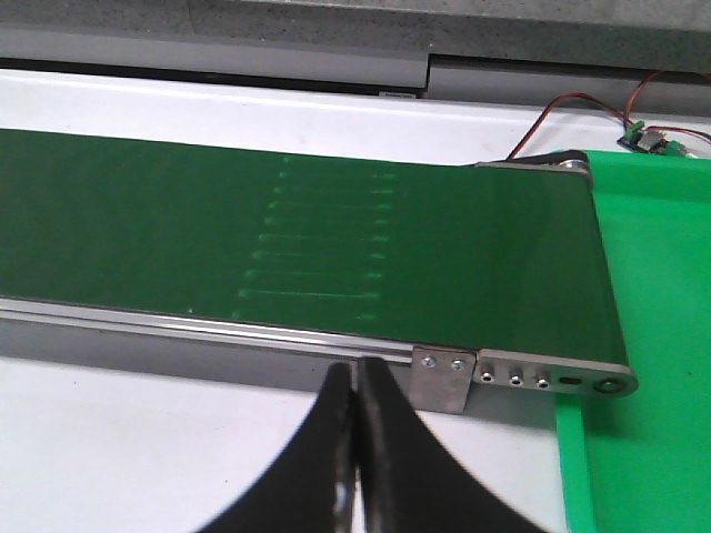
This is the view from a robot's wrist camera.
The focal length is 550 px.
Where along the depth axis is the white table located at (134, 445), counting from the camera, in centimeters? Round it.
Looks like 33 cm.
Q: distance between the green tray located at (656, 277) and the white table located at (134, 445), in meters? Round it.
Estimated: 0.37 m.
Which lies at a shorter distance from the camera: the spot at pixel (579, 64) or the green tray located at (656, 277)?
The green tray located at (656, 277), I think.
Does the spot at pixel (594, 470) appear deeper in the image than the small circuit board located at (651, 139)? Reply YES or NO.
NO.
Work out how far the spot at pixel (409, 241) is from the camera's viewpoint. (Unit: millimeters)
335 mm, roughly.
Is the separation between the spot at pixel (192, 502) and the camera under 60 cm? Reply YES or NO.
YES.
